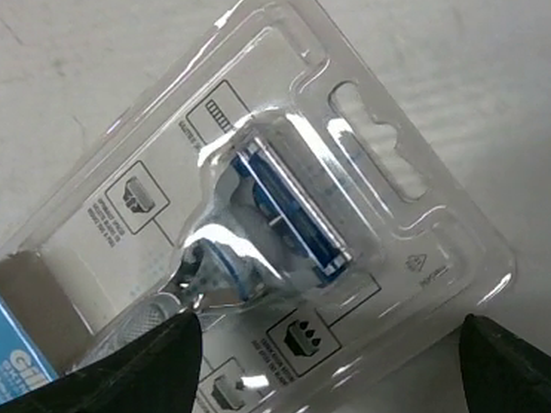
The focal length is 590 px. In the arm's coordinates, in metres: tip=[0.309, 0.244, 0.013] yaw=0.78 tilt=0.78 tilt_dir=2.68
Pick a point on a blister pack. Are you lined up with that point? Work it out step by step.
Blister pack: at (266, 196)
Going straight down, the gripper lands at: (331, 310)
Offset right in the image ≈ -0.016 m
Offset up in the image ≈ 0.031 m
Image right, in the arm's axes = (cos(yaw), sin(yaw)) = (cos(0.78), sin(0.78)) = (0.711, 0.703)
Image up, in the arm's axes = (-sin(yaw), cos(yaw)) = (-0.703, 0.711)
Move = offset right × image right + offset up × image up = -0.016 × (0.711, 0.703) + 0.031 × (-0.703, 0.711) = (-0.033, 0.011) m
New position = tip + move = (0.309, 0.244) + (-0.033, 0.011) = (0.276, 0.255) m
Length of the move = √((-0.033)² + 0.011²) = 0.035 m
Lined up (within 0.02 m)? 0.035 ≥ 0.02, so no
